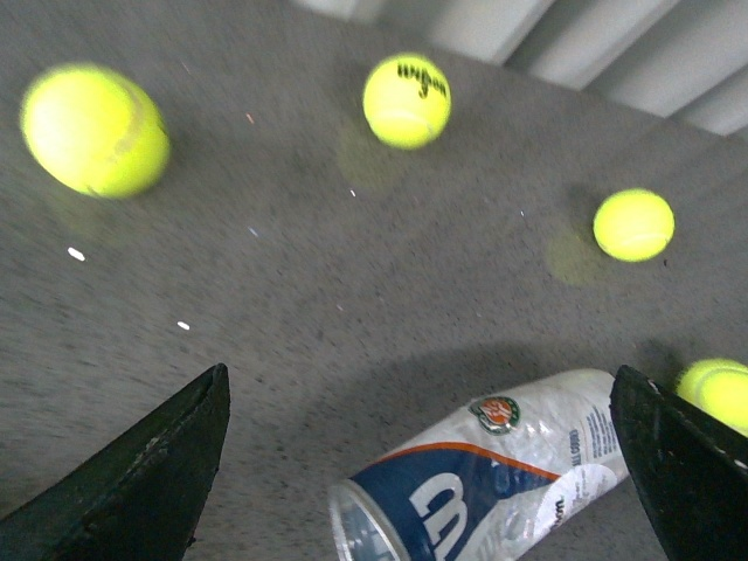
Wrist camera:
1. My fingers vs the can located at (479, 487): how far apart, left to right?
right 0.044 meters
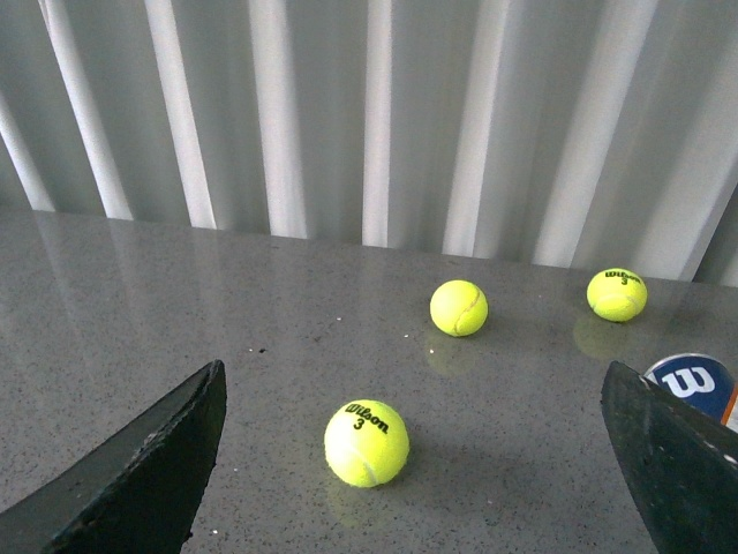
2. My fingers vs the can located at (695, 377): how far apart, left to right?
right 0.243 meters
